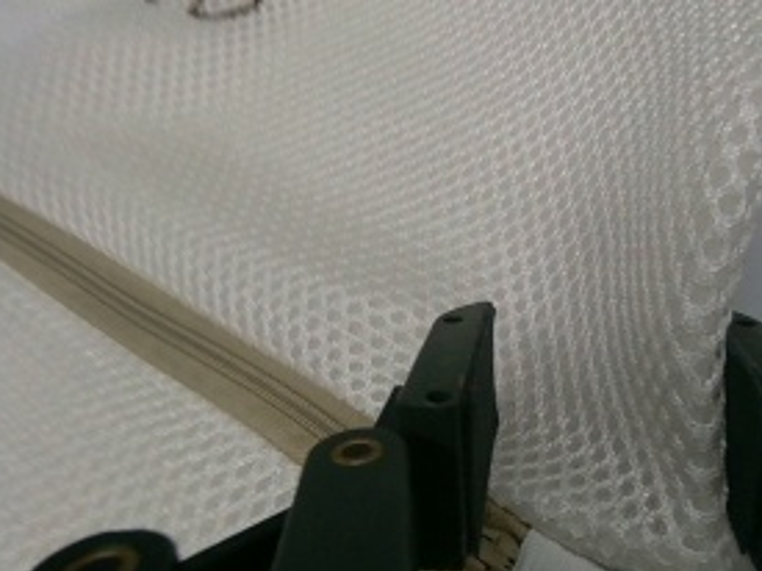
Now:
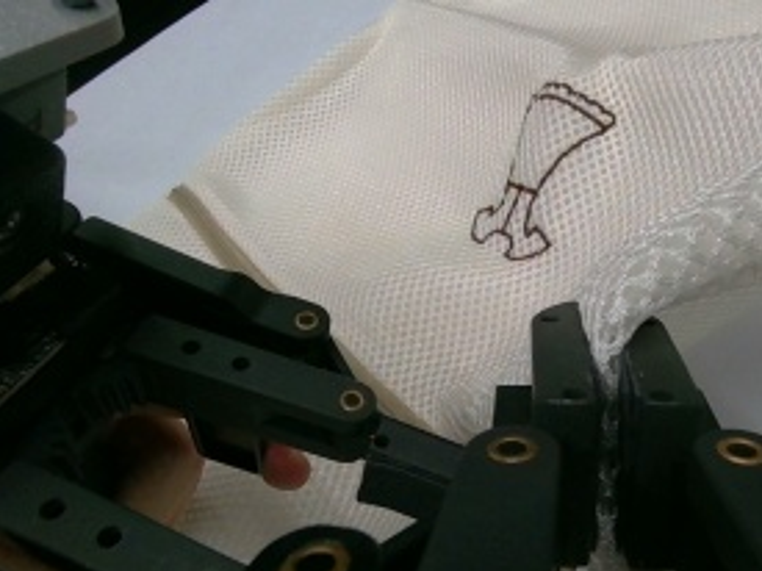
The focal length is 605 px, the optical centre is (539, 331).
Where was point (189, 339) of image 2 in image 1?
moved
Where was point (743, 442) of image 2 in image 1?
on the gripper
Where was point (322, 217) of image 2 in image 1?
out of view
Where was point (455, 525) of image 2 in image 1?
on the gripper
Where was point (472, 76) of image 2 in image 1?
out of view
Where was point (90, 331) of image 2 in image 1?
moved
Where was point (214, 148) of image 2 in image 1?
out of view
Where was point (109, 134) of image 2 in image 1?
out of view
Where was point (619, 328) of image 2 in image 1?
moved
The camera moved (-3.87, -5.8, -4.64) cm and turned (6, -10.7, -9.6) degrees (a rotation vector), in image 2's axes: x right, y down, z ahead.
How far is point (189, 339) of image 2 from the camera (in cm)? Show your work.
In image 1: it moved, so can't triangulate
Estimated depth ~ 13.4 cm
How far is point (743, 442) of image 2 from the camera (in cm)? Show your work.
In image 1: it moves with the camera, so can't triangulate
Estimated depth ~ 7.3 cm
